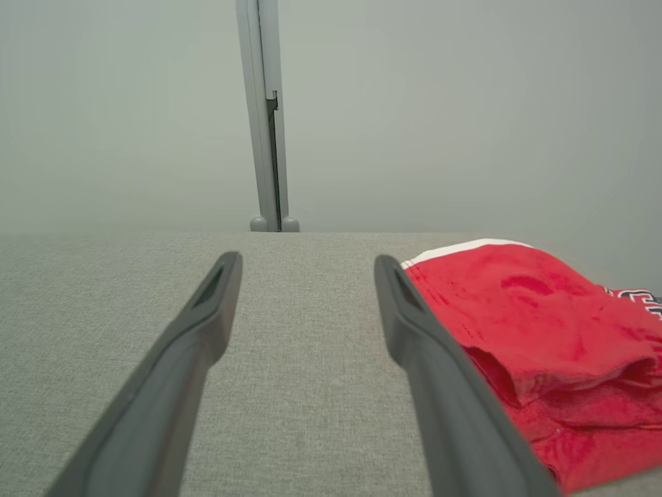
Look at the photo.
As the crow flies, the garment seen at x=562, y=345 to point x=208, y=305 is twenty-one centimetres.
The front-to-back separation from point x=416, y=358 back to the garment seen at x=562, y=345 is twelve centimetres.
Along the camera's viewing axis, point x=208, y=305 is eight centimetres out.
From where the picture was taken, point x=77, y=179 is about sixty-nine centimetres away.
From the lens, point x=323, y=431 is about twenty-one centimetres away.
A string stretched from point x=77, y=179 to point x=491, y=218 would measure ninety centimetres.
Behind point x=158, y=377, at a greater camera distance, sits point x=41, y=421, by fourteen centimetres.
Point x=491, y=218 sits seventy-two centimetres from the camera.
